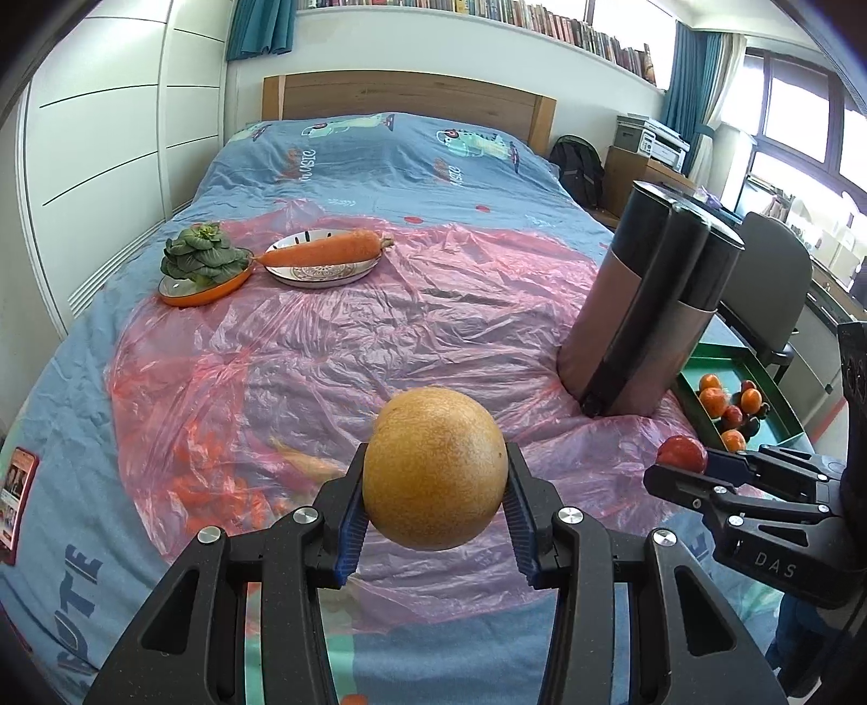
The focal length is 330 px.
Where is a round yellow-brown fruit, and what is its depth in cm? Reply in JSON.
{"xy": [435, 468], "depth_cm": 8.0}
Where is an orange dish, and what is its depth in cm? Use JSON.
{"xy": [202, 293], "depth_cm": 37.9}
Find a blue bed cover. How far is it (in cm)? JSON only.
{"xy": [379, 158], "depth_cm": 97.4}
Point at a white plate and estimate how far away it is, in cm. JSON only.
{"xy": [324, 274], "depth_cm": 45.1}
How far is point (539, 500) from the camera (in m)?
0.085
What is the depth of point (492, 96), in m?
1.312
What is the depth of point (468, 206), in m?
0.833
